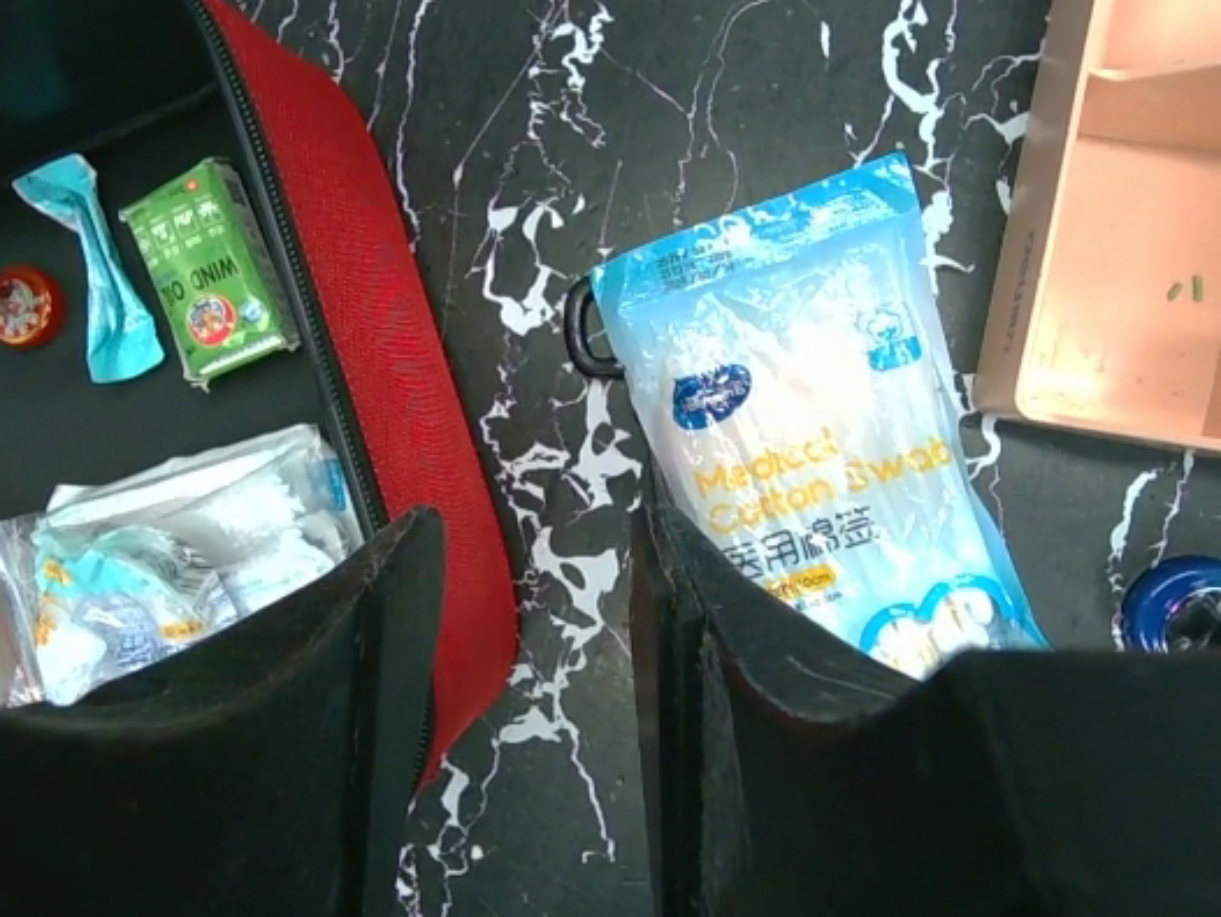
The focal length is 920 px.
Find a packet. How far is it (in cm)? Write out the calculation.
Location: (776, 340)
Opposite edges: (670, 484), (956, 403)
Size in pixels = sqrt((956 - 670)**2 + (484 - 403)**2) = 297 px
Actual size ~ 8.0 cm
Depth = focal length * actual size / size in pixels = 920 * 8.0 / 297 = 24.8 cm
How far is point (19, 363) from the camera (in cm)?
30.1
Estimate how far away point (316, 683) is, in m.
0.076
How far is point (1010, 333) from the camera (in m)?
0.231
